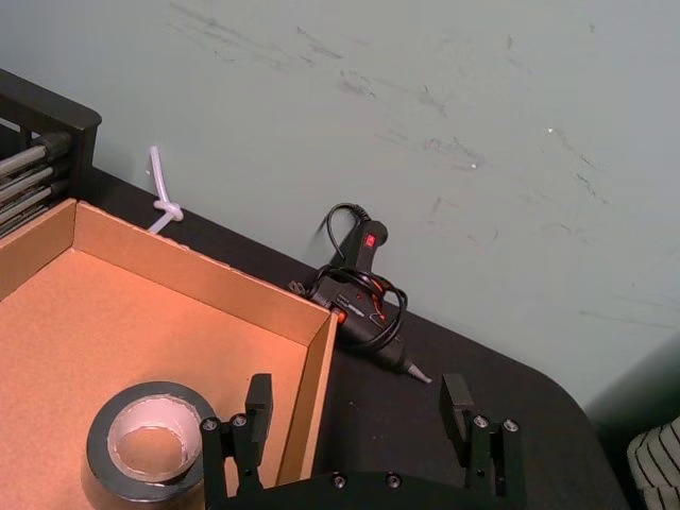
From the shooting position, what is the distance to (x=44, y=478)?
188 mm

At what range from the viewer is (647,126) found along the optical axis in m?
0.319

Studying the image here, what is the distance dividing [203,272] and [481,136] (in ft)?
0.789

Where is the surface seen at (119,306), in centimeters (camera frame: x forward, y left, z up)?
(27.7, 14.9, -3.0)

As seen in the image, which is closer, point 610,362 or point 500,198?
point 500,198

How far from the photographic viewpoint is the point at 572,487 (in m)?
0.327

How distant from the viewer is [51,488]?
18.7 cm

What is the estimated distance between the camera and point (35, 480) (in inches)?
7.36

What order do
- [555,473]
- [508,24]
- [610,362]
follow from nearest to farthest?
[508,24], [555,473], [610,362]

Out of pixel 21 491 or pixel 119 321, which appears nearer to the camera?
pixel 21 491

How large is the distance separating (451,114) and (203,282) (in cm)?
22.9

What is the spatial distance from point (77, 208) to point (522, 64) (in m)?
0.332

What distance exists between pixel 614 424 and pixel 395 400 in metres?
0.350

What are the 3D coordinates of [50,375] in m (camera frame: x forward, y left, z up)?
(0.224, 0.158, -0.062)

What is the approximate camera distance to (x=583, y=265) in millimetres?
388

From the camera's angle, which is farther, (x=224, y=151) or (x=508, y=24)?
(x=224, y=151)

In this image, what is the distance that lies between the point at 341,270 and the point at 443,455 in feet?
0.512

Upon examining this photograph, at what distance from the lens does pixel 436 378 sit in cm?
35.7

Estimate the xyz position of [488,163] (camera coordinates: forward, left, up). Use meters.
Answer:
(0.347, -0.121, 0.082)

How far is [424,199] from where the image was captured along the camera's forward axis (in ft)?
1.210

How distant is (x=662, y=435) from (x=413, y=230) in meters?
0.327

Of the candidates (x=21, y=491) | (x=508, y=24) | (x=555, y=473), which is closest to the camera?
(x=21, y=491)

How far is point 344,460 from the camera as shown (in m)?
0.263
